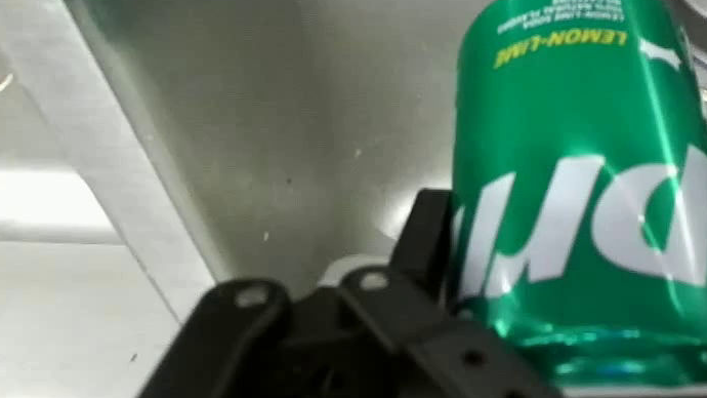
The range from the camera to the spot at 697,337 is 4 inches.
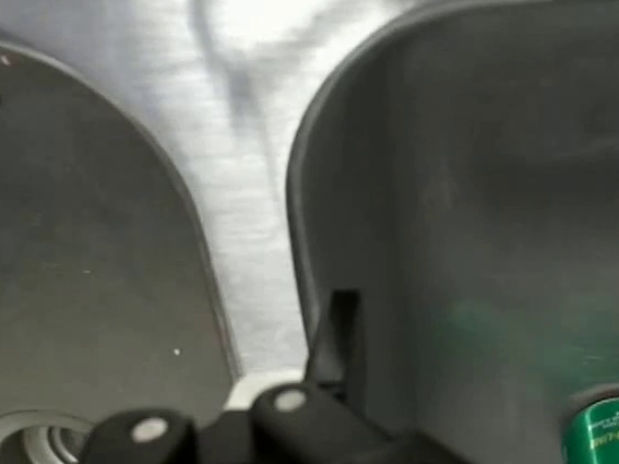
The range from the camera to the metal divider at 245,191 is 7 inches.
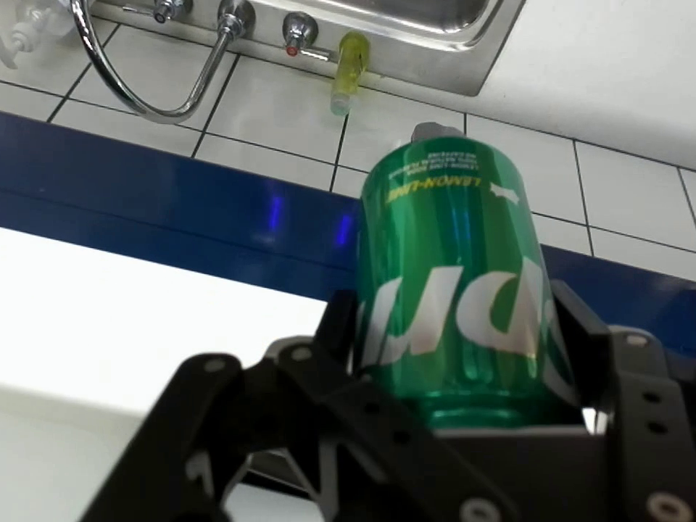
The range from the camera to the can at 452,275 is 5 inches.
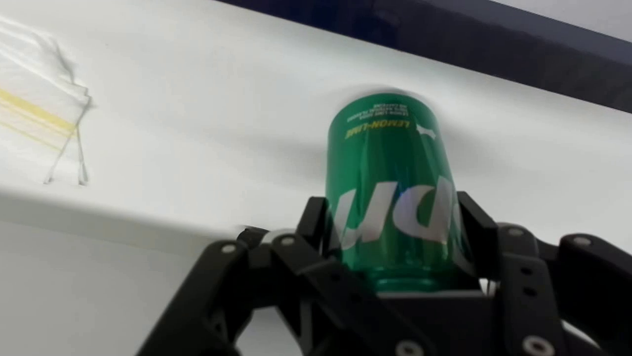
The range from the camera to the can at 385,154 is 6 inches.
